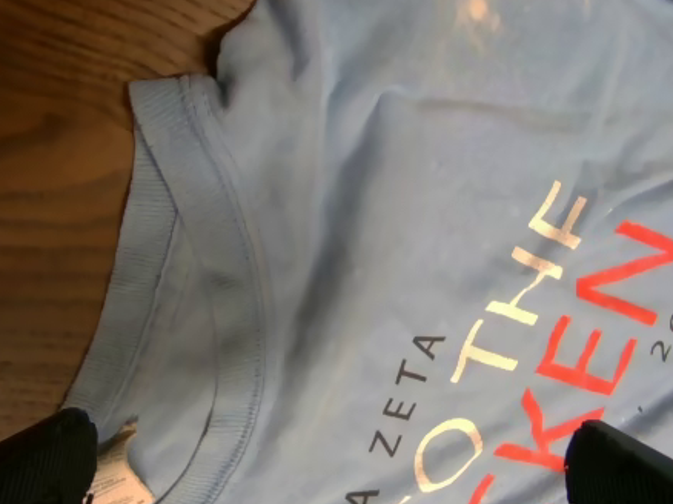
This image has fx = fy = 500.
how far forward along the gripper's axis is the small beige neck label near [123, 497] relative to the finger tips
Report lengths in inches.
Around 1.9 inches to go.
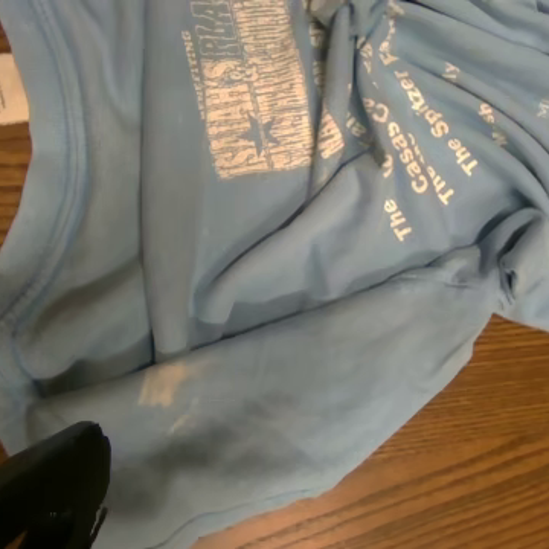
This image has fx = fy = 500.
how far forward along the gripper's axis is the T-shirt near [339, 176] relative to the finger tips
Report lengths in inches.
Around 6.5 inches to go.
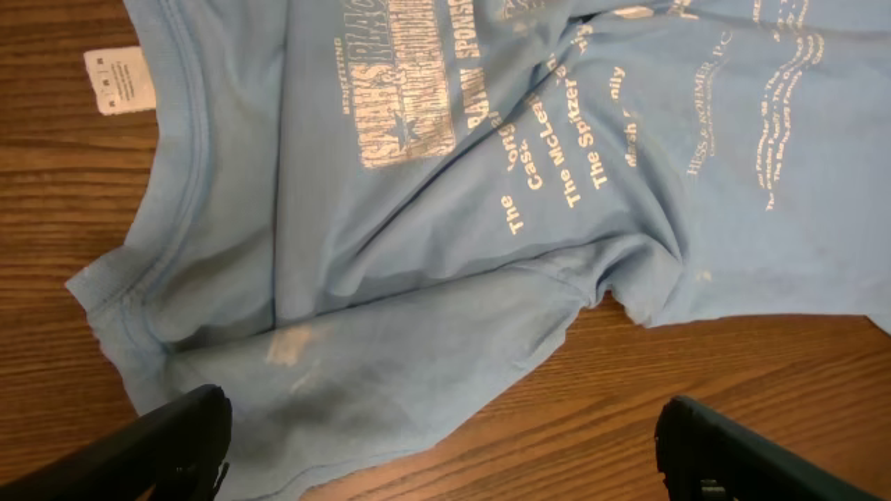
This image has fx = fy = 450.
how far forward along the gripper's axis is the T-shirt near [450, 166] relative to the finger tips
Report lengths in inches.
Around 6.5 inches to go.
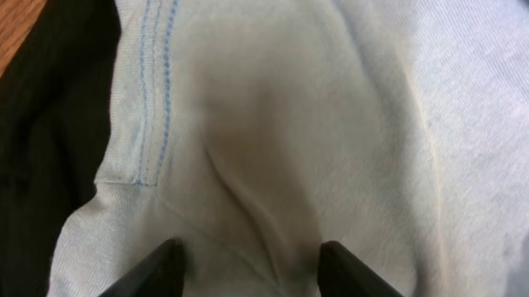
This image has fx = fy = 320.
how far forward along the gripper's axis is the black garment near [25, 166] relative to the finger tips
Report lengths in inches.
Around 0.7 inches to go.
